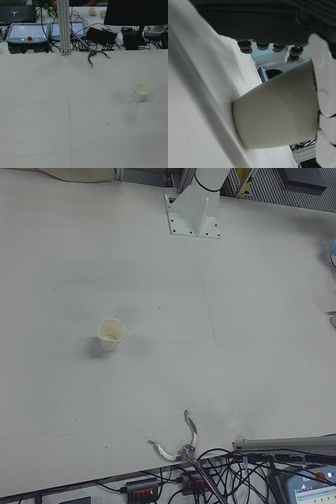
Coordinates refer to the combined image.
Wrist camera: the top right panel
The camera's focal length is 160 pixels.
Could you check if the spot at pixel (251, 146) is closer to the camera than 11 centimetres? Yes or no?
no
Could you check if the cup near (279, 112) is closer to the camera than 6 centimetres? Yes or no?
no
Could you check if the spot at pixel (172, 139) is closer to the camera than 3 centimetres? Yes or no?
no
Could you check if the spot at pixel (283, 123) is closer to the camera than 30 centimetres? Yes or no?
yes
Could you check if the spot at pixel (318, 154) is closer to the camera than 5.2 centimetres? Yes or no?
no
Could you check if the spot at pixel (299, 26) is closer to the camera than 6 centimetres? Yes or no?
no
